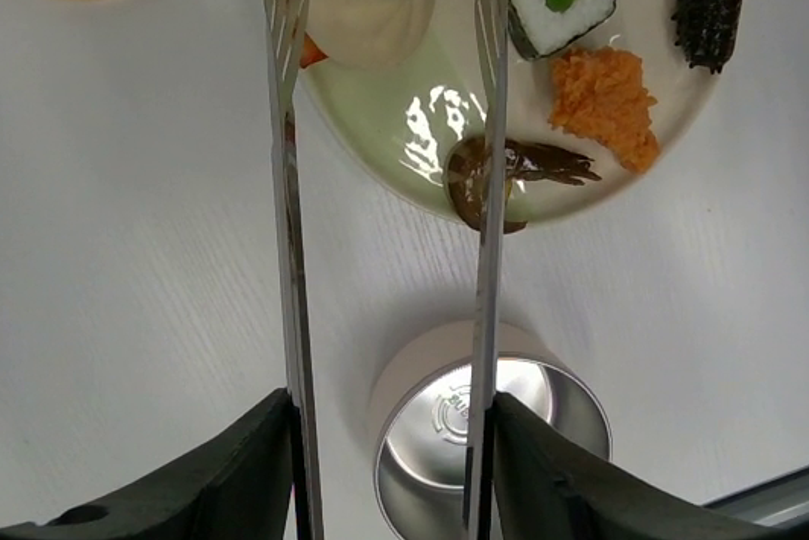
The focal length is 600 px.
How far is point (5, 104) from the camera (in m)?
0.263
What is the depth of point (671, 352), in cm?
34.4
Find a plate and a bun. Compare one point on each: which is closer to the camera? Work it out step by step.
Plate: at (371, 101), depth ≈ 27.5 cm
Bun: at (368, 9), depth ≈ 22.2 cm
Compare the depths: 22.2 < 27.5
Closer to the camera: bun
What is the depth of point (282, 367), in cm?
31.9
